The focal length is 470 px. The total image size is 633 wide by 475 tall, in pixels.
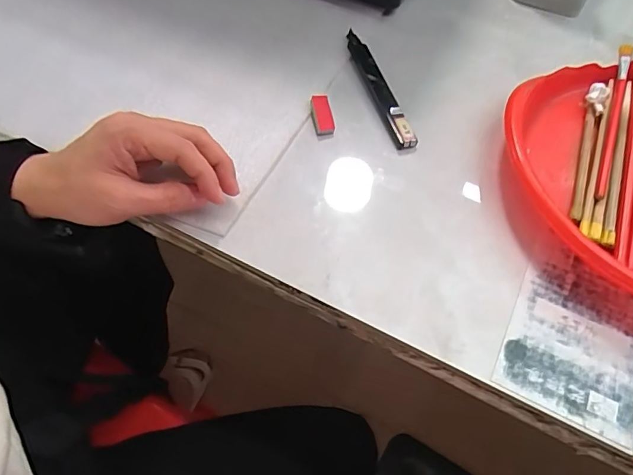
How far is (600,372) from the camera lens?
0.901 ft

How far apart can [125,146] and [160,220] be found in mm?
61

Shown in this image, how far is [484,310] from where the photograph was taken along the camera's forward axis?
11.59 inches

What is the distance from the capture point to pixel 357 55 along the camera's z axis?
1.322ft

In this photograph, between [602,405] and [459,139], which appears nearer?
[602,405]

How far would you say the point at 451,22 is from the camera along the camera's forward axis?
454 millimetres

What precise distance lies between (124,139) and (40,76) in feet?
0.56

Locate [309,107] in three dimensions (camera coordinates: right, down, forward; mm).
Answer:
(-5, -103, 374)

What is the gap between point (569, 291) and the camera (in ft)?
0.99

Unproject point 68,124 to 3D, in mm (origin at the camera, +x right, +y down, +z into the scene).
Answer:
(-186, -85, 358)

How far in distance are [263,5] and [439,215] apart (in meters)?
0.27

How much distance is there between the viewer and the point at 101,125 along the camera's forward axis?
0.928 feet

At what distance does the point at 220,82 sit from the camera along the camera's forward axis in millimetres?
390

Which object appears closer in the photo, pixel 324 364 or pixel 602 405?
pixel 602 405

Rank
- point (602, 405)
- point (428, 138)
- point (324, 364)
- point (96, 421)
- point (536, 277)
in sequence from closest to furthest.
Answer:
1. point (602, 405)
2. point (536, 277)
3. point (428, 138)
4. point (96, 421)
5. point (324, 364)

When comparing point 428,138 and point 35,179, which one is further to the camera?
point 428,138

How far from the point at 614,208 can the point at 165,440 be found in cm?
43.6

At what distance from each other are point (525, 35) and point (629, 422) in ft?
1.14

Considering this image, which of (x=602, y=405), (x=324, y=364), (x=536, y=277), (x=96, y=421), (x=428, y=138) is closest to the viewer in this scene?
(x=602, y=405)

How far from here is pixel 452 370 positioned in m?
0.28

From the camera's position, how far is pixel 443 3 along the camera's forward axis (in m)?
0.47

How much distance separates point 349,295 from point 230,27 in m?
0.28

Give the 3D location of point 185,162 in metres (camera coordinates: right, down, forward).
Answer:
(-0.080, -0.046, 0.289)
